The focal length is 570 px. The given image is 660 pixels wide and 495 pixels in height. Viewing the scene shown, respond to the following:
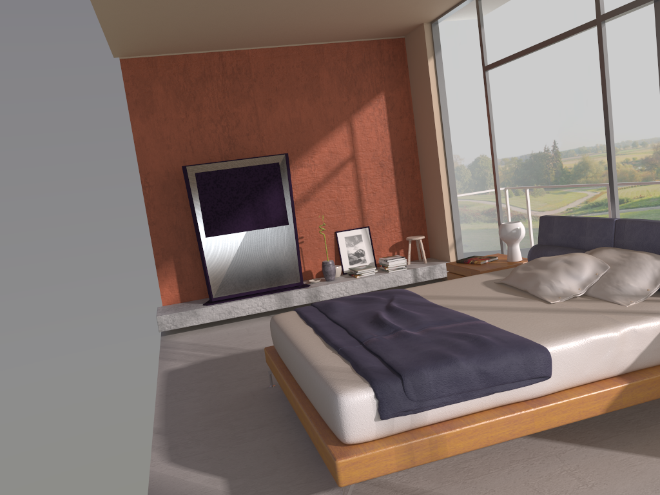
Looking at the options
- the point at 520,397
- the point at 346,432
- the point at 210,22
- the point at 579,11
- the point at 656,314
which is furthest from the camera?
the point at 579,11

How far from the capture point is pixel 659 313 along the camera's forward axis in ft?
9.80

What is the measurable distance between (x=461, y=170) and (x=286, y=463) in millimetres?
21652

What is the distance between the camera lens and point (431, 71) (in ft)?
22.4

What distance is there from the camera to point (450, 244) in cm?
709

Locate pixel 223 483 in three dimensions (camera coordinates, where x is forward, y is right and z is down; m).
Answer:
(2.99, -0.56, 1.23)

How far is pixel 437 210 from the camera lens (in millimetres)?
7210

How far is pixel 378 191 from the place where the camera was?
740cm

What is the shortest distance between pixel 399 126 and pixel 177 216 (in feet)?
9.93

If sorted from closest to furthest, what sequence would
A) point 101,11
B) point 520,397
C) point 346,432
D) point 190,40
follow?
point 346,432 → point 520,397 → point 101,11 → point 190,40

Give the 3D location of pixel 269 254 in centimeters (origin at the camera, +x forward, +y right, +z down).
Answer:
(661, -70, 9)

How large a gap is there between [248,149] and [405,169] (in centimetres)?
206

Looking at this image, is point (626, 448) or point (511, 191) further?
point (511, 191)

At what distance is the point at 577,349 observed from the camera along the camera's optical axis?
110 inches

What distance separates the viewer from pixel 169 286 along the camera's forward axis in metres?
6.79

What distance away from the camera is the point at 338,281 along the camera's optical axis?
22.3 ft

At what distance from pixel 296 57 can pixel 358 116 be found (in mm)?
1050

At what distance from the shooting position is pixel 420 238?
23.7 ft

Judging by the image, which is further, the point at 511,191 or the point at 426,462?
the point at 511,191

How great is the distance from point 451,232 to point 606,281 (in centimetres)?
367

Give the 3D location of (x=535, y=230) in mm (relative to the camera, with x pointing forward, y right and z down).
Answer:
(22761, 8200, -680)

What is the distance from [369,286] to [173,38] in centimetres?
350

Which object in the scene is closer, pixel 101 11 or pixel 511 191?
pixel 101 11
